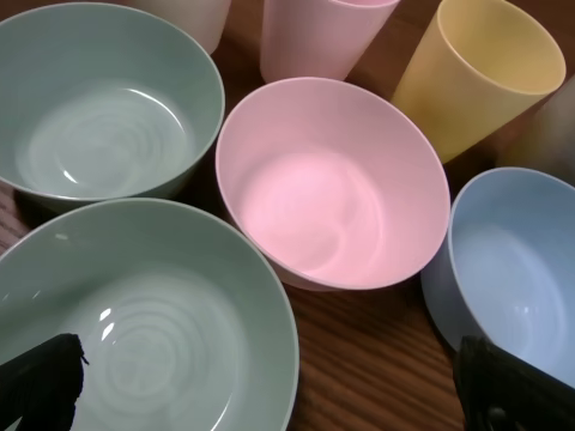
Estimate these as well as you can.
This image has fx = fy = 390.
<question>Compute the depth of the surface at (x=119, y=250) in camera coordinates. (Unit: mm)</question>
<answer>173 millimetres</answer>
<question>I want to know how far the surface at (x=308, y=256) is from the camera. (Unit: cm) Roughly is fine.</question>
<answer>22 centimetres</answer>
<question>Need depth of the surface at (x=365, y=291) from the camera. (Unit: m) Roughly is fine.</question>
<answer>0.22 metres</answer>
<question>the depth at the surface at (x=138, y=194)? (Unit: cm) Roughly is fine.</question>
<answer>17 centimetres</answer>
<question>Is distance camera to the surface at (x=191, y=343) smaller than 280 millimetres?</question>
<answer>yes</answer>
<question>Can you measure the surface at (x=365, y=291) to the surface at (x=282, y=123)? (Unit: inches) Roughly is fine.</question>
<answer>4 inches</answer>
